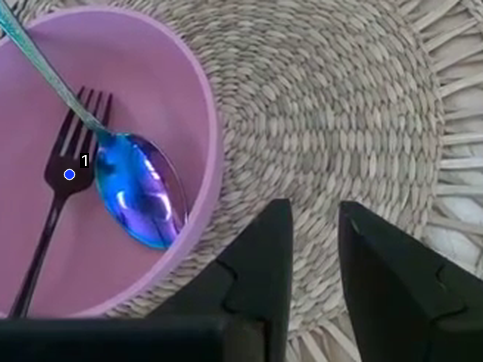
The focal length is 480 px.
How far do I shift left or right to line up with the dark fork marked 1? Left 11.8 centimeters.
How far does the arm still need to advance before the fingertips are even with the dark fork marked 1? Approx. 13.3 centimeters.
